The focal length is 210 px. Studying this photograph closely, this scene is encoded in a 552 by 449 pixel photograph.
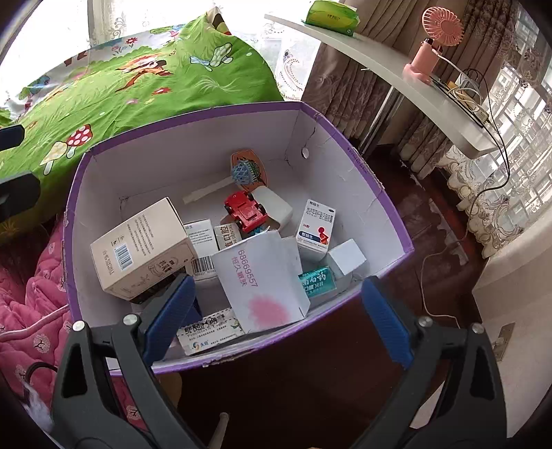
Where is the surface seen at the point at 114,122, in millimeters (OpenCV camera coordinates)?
(-221, -135, 203)

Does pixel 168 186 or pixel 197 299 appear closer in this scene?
pixel 197 299

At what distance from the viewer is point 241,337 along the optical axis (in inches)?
8.01

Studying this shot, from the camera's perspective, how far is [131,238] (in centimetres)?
15.8

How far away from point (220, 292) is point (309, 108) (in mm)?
261

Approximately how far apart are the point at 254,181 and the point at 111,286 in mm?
228

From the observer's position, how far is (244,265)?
0.626 ft

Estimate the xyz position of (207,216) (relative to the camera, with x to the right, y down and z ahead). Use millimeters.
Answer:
(-91, -10, 274)

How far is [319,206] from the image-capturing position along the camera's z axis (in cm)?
27.1

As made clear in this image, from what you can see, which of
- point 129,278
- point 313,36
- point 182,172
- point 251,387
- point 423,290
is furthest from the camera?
point 423,290

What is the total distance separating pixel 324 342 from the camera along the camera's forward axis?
740mm

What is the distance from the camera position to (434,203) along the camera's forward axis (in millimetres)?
1236

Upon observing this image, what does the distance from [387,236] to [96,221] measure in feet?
1.08

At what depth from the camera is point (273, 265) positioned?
7.49 inches

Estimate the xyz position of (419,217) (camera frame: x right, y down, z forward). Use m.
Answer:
(0.937, -0.036, 1.163)

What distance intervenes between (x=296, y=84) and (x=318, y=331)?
1.11m

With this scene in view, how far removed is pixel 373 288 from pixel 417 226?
1.32 metres

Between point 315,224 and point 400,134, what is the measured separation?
128.3 centimetres

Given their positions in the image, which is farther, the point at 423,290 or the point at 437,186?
the point at 437,186

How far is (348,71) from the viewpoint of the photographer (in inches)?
28.79

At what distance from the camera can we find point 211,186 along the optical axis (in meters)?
0.29

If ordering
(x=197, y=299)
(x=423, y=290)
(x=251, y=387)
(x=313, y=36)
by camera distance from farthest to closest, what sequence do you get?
(x=423, y=290) > (x=251, y=387) > (x=313, y=36) > (x=197, y=299)
